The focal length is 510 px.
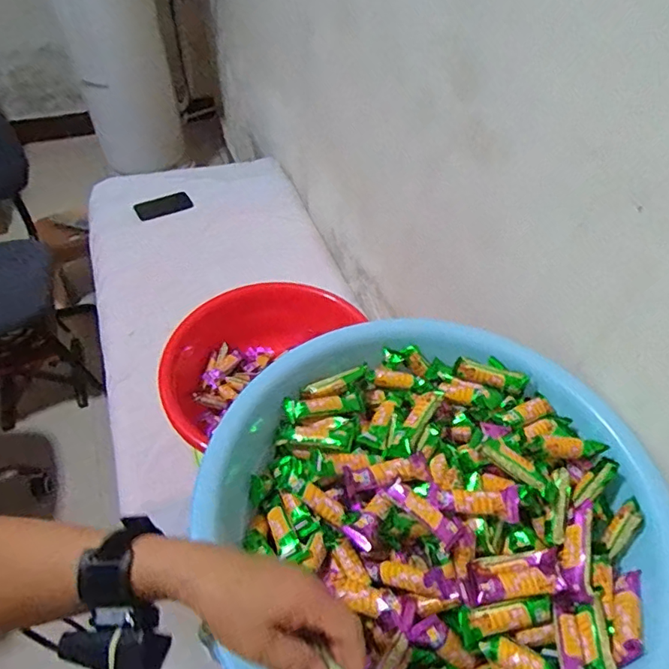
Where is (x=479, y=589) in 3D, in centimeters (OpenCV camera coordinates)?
(13.6, 23.8, 47.3)

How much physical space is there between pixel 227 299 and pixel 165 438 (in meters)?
0.313

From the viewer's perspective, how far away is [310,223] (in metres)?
1.606

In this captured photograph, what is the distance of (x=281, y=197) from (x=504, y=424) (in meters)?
1.301

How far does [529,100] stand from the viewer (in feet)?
2.006

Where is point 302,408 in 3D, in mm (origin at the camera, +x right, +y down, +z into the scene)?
(-37, 84, 587)

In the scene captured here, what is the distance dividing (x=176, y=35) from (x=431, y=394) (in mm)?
2203

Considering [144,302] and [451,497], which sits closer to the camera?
[451,497]

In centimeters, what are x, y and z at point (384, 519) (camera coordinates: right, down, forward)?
(5.0, 18.5, 50.9)

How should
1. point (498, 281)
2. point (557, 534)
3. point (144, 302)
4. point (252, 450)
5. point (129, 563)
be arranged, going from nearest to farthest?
1. point (129, 563)
2. point (557, 534)
3. point (252, 450)
4. point (498, 281)
5. point (144, 302)

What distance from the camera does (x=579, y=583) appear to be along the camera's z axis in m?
0.465

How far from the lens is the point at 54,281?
203.3 cm

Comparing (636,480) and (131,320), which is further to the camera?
(131,320)

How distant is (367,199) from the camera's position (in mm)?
1242

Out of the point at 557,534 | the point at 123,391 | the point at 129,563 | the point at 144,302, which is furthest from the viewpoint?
the point at 144,302

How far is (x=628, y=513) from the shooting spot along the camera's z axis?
0.494m

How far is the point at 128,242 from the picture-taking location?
1.524m

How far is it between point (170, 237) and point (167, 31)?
3.735 ft

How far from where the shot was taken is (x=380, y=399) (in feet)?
2.065

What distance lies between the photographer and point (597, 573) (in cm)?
47.3

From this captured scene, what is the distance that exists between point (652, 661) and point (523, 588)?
4.26 inches

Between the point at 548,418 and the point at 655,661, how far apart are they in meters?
0.239

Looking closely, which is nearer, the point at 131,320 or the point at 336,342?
the point at 336,342
